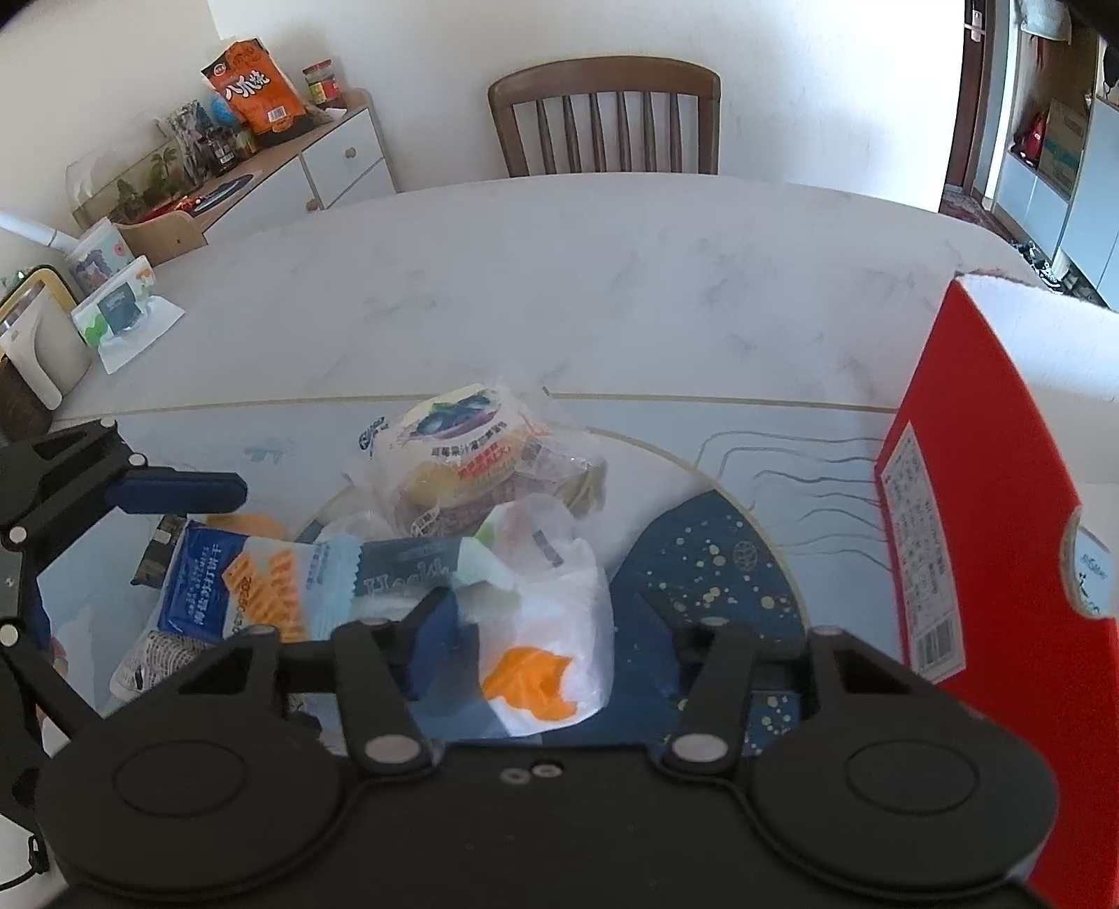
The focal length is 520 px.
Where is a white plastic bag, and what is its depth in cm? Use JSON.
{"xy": [545, 635], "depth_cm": 14.0}
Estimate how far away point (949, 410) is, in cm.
13.7
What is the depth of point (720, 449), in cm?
23.2
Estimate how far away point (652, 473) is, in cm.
23.0
